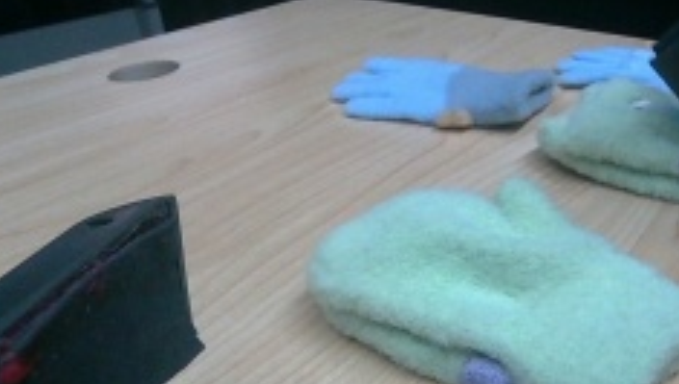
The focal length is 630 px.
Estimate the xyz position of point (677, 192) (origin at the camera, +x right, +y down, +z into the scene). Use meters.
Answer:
(0.138, 0.000, 0.240)

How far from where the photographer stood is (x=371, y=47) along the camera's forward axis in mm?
482

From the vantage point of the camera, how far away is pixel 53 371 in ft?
0.22

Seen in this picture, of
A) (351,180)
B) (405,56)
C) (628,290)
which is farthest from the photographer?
(405,56)

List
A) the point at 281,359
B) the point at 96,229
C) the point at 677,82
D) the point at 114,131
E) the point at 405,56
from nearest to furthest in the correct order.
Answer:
the point at 96,229 < the point at 281,359 < the point at 677,82 < the point at 114,131 < the point at 405,56

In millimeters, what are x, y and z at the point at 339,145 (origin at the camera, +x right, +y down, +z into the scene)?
(1, -24, 327)

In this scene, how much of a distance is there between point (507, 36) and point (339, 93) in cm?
17.2

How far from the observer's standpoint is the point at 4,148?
372mm

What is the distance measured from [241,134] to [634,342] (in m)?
0.25

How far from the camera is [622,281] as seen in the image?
0.567ft

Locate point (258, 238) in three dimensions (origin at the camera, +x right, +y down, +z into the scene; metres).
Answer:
(-0.031, 0.018, 0.256)

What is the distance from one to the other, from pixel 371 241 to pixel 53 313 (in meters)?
0.14

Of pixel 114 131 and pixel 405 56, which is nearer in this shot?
pixel 114 131

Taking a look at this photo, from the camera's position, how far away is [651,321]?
15.7 centimetres

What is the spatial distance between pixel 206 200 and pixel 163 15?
64.54 inches

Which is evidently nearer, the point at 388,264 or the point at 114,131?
the point at 388,264

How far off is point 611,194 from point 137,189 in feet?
0.71

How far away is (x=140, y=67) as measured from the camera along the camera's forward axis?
0.49 metres

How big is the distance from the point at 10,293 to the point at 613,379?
0.13 m

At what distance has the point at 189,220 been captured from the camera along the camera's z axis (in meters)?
0.28

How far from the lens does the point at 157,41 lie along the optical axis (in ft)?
1.83

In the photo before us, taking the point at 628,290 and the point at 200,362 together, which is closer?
the point at 628,290

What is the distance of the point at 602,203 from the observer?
248 millimetres
